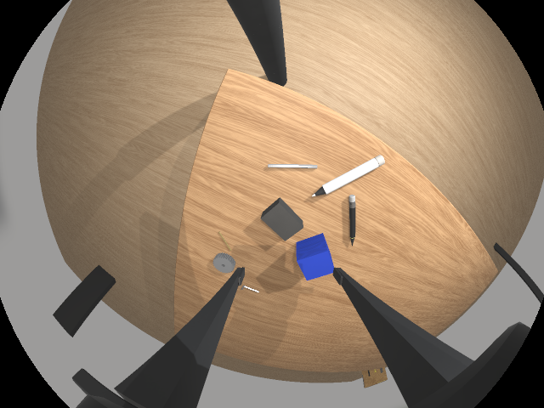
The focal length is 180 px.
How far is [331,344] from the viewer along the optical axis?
0.46m

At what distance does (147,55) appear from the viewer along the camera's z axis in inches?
26.51

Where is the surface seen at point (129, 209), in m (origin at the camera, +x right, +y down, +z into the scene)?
(-1.178, 0.046, 1.153)

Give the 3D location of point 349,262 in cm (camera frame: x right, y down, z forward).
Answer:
(14.8, 11.0, 30.5)

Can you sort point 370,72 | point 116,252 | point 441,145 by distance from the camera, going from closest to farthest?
point 370,72
point 441,145
point 116,252

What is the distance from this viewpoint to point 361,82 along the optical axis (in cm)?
68.6

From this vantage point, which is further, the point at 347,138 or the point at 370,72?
the point at 370,72

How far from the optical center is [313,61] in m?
0.68

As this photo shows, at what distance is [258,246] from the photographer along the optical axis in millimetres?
308

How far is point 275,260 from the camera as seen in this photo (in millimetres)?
318

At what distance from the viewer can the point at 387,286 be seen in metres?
0.33

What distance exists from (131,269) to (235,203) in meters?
2.10

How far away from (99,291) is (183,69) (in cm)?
277.6

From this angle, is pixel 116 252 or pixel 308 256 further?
pixel 116 252

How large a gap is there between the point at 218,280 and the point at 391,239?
0.37 metres

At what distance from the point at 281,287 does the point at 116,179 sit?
4.987 ft

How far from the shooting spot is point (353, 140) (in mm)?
223
